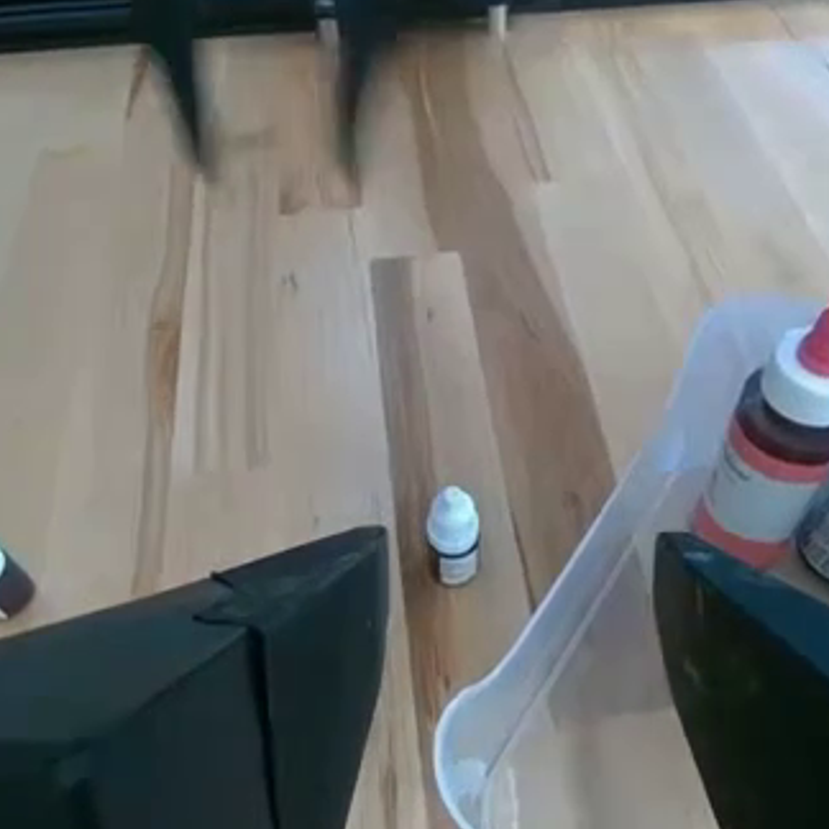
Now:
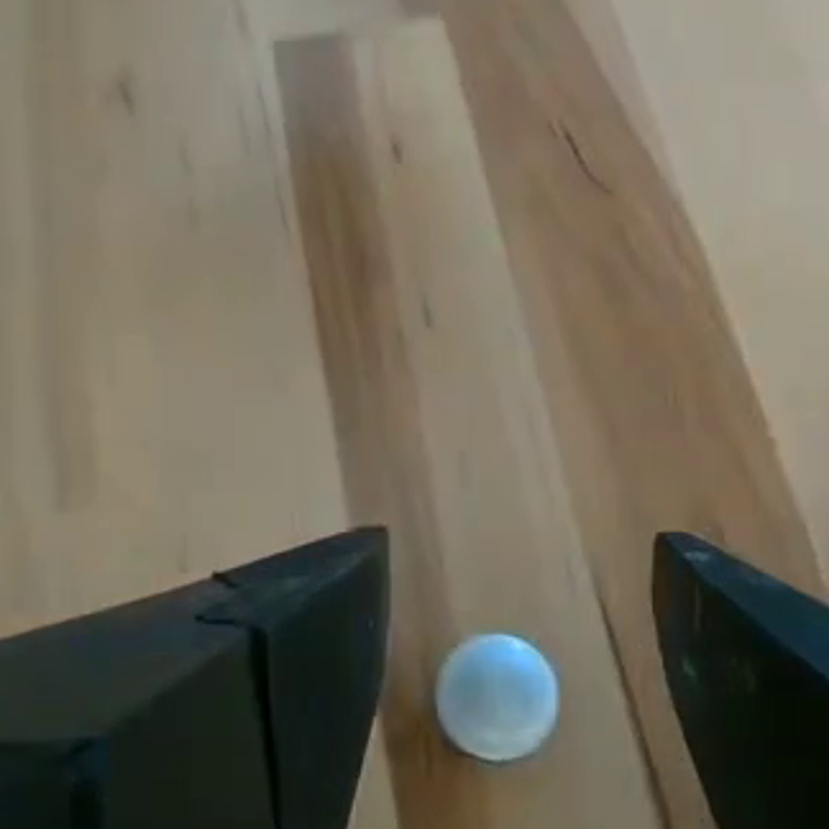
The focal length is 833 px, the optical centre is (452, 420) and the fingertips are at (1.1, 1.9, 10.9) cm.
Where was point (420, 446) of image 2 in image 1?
[429, 448]
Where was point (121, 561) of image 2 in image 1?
[279, 496]
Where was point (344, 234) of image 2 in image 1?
[399, 354]
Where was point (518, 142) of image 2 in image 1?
[493, 315]
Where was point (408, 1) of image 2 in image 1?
[441, 243]
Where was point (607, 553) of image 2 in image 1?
[519, 499]
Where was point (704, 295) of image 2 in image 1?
[581, 386]
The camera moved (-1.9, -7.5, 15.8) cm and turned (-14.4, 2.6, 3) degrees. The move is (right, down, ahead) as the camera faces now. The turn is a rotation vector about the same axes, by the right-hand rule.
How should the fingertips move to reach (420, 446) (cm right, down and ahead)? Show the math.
Same point in image 1: (429, 448)
Lens distortion: small
With the camera's turn undone = (429, 448) rotated by (14.4, -2.6, -3) degrees = (386, 238)
Shift in y = 238 - 446 = -208 px
Pixels from centre = 238 - 420 = -182 px
Depth = (focal length * move down - pixels from centre * move ahead) / shift = (833 * (-7.5) - (-182) * 15.8) / (-208) = (-6247.5 - (-2875.6)) / (-208) = -3371.9 / (-208) = 16.2 cm
Right of the camera = (x - centre x) * depth / focal length = (420 - 452) * 16.2 / 833 = -0.6 cm
Down from the camera = (y - centre y) * depth / focal length = (446 - 420) * 16.2 / 833 = 0.5 cm
From the fingertips = (right, down, depth) - fingertips = (-0.6, 0.5, 16.2) - (1.1, 1.9, 10.9) = (-1.7, -1.4, 5.3) cm
Between the fingers? no
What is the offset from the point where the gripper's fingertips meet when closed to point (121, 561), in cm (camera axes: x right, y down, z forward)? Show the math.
Same point in image 1: (279, 496)
Lens distortion: small
With the camera's turn undone = (279, 496) rotated by (14.4, -2.6, -3) degrees = (236, 295)
Shift in y = 295 - 561 = -266 px
Pixels from centre = 295 - 420 = -125 px
Depth = (focal length * move down - pixels from centre * move ahead) / shift = (833 * (-7.5) - (-125) * 15.8) / (-266) = (-6247.5 - (-1975)) / (-266) = -4272.5 / (-266) = 16.1 cm
Right of the camera = (x - centre x) * depth / focal length = (121 - 452) * 16.1 / 833 = -6.4 cm
Down from the camera = (y - centre y) * depth / focal length = (561 - 420) * 16.1 / 833 = 2.7 cm
From the fingertips = (right, down, depth) - fingertips = (-6.4, 2.7, 16.1) - (1.1, 1.9, 10.9) = (-7.5, 0.8, 5.2) cm
Between the fingers? no
